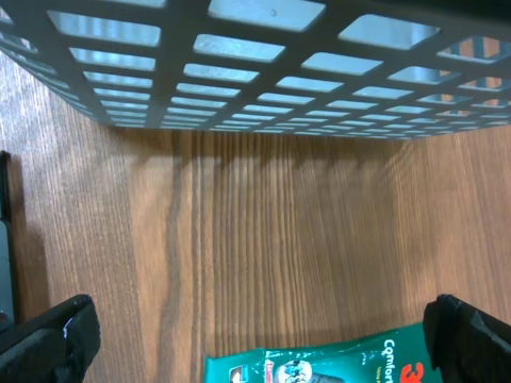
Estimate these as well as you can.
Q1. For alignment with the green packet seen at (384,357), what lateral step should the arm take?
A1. 12.0 centimetres right

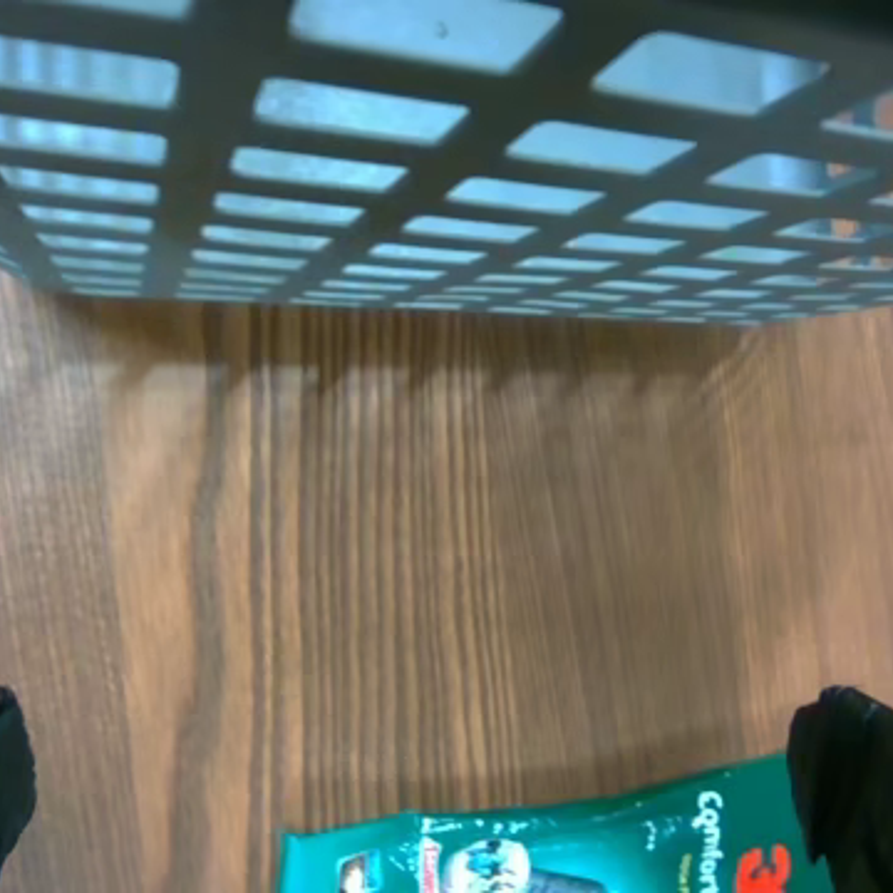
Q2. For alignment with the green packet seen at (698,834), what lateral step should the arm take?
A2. 11.9 centimetres right

